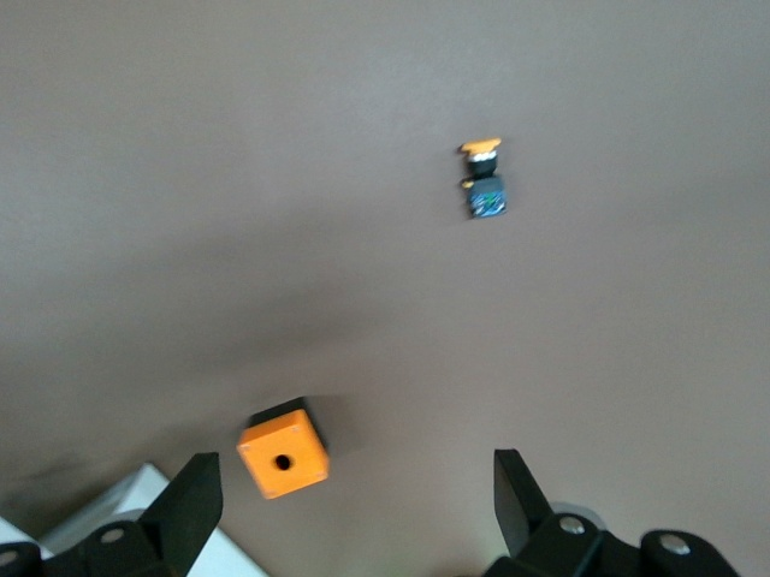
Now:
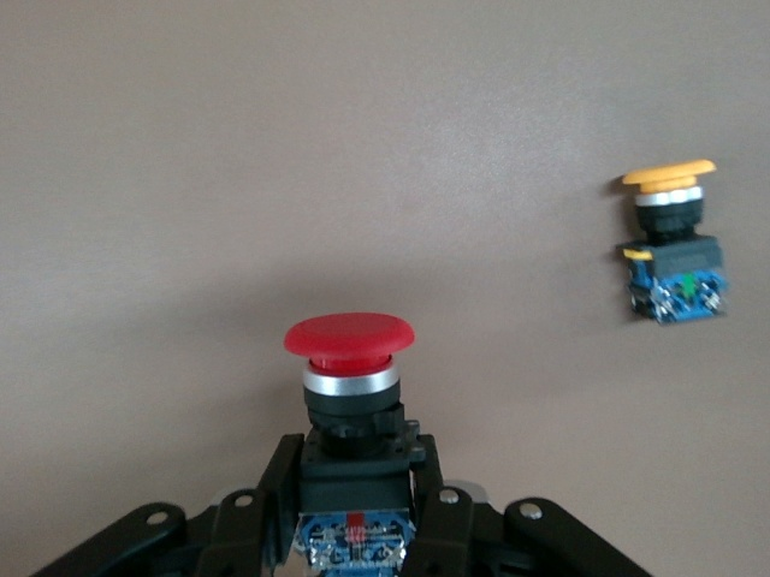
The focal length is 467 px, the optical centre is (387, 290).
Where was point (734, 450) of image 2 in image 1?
[519, 285]
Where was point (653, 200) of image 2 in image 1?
[475, 158]
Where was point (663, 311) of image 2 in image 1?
[478, 212]
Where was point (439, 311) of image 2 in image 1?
[372, 213]
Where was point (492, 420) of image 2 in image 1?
[399, 270]
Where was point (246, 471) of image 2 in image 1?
[269, 300]
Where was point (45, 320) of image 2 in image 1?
[155, 218]
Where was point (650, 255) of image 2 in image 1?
[472, 184]
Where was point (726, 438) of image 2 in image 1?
[515, 279]
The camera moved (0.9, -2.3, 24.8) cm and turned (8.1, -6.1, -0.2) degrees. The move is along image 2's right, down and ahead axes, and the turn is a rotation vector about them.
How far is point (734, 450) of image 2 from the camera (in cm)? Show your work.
In image 1: (519, 285)
Lens distortion: small
With the camera's turn undone = (519, 285) rotated by (-8.1, 6.1, 0.2) degrees = (576, 353)
Shift in x = 576 - 734 = -158 px
Pixels from centre = 576 - 387 = 189 px
Depth = (focal length * move right - pixels from centre * move ahead) / shift = (467 * 0.9 - 189 * 24.8) / (-158) = (420.3 - 4687.2) / (-158) = -4266.9 / (-158) = 27.0 cm
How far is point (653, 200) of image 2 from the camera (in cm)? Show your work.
In image 1: (475, 158)
Lens distortion: small
With the camera's turn undone = (475, 158) rotated by (-8.1, 6.1, 0.2) degrees = (525, 225)
Shift in x = 525 - 653 = -128 px
Pixels from centre = 525 - 387 = 138 px
Depth = (focal length * move right - pixels from centre * move ahead) / shift = (467 * 0.9 - 138 * 24.8) / (-128) = (420.3 - 3422.4) / (-128) = -3002.1 / (-128) = 23.5 cm
